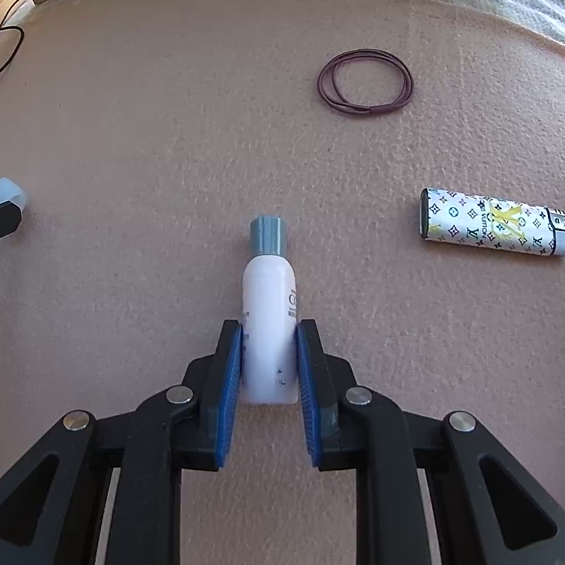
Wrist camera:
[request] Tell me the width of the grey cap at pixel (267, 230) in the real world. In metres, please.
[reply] About 0.014 metres
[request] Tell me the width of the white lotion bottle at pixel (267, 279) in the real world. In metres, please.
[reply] About 0.020 metres
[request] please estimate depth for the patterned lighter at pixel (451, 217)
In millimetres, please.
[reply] About 124 millimetres
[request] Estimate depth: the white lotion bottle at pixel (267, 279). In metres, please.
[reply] About 0.122 metres
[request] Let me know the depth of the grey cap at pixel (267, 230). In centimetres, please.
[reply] About 13.2 centimetres
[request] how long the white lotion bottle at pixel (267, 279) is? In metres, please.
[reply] About 0.072 metres
